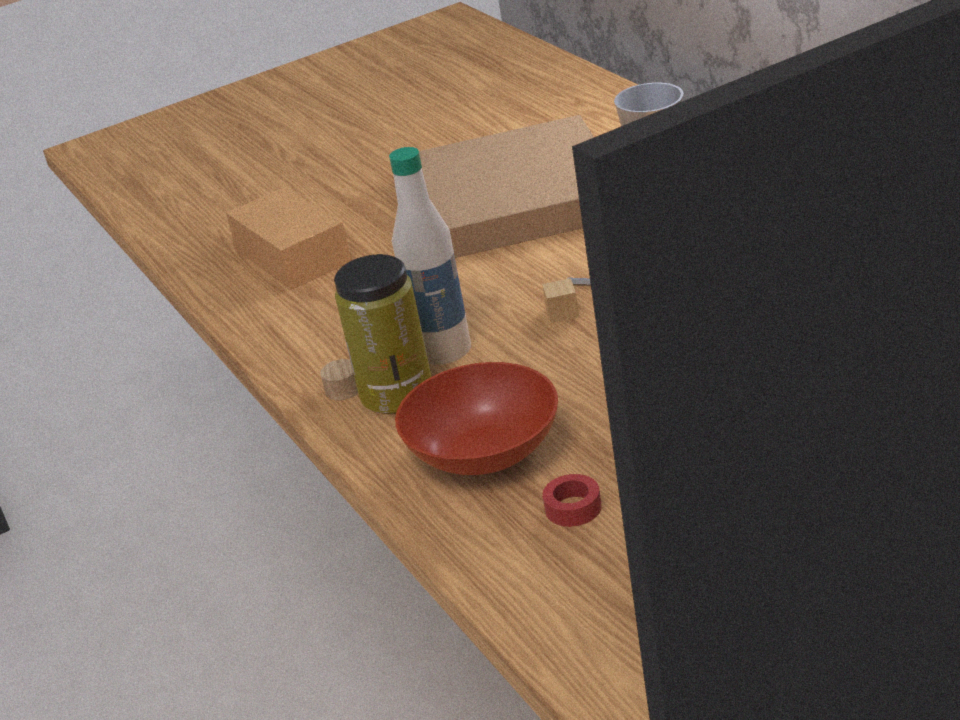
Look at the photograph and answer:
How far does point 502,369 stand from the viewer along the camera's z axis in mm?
1479

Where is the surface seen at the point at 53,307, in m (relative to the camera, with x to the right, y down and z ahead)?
(-0.989, -0.122, 3.495)

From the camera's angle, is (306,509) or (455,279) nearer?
(455,279)

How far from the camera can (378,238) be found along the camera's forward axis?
72.47 inches

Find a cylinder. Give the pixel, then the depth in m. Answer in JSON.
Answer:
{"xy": [339, 380], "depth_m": 1.542}

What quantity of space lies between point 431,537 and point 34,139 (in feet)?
11.047

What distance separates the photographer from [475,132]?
6.737 feet

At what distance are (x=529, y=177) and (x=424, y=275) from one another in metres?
0.349

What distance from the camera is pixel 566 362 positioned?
1.549 m

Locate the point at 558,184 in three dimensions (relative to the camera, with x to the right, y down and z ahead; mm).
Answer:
(94, -209, 1797)

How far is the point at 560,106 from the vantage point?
81.92 inches

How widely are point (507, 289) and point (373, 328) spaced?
27.3 cm

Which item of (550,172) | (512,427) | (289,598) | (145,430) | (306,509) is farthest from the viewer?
(145,430)

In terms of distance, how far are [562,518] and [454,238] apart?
0.521 metres

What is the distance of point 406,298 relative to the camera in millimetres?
1462

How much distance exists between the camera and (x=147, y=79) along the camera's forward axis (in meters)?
4.635

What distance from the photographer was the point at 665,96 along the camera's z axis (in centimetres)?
187.7

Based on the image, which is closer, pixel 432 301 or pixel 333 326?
pixel 432 301
